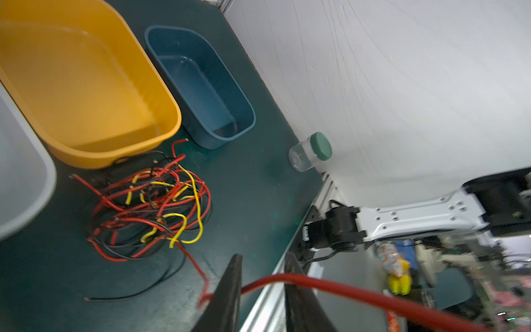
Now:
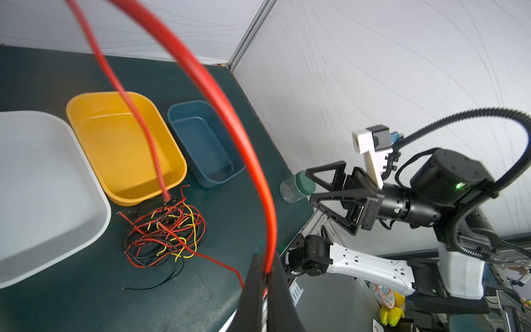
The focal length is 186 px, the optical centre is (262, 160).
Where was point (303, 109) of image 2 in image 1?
[314, 61]
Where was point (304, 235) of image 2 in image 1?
[317, 207]
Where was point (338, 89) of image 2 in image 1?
[361, 32]
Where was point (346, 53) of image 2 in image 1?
out of view
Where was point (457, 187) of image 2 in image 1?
moved
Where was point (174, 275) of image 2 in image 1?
[172, 268]
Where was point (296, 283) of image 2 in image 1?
[316, 263]
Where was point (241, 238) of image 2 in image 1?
[253, 213]
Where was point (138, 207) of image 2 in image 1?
[108, 173]
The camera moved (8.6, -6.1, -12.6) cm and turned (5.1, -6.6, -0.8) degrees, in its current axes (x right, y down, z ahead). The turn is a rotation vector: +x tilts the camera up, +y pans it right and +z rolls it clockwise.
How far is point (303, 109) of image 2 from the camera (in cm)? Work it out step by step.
Match in image 1: (314, 61)
Lens distortion: small, but non-square pixels can throw off triangulation
Depth by eye ≈ 75.3 cm
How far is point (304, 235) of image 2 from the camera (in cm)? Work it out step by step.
Match in image 1: (317, 207)
Lens distortion: small
With the camera's turn undone = (317, 207) rotated by (-5.1, 6.6, 0.8) degrees = (342, 229)
Parallax in x = 342 - 304 = 38 px
Pixels from centre = 342 - 262 = 80 px
Depth = (focal length * move right - pixels from centre * move ahead) / parallax = (186 * 8.6 - 80 * (-12.6)) / 38 = (1599.6 - (-1008)) / 38 = 2607.6 / 38 = 68.6 cm
